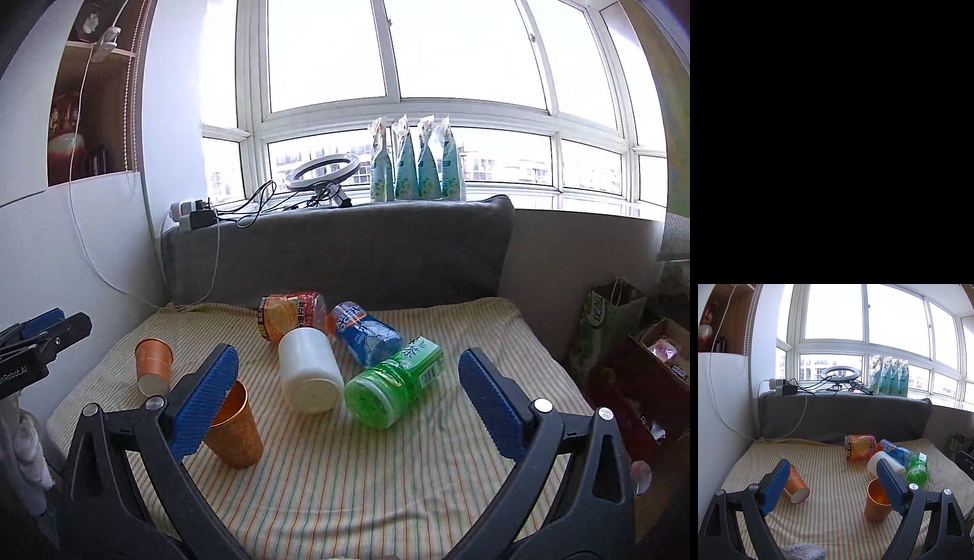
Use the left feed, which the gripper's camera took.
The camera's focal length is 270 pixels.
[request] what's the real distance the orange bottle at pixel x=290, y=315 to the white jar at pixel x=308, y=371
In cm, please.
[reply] 14.5 cm
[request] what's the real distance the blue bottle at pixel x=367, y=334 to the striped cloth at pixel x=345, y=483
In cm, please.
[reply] 19.1 cm
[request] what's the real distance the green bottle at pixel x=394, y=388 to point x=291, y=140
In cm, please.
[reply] 132.5 cm
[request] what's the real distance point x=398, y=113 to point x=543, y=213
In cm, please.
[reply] 92.2 cm
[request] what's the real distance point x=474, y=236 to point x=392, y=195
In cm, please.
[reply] 26.2 cm
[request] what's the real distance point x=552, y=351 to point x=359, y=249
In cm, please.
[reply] 62.2 cm
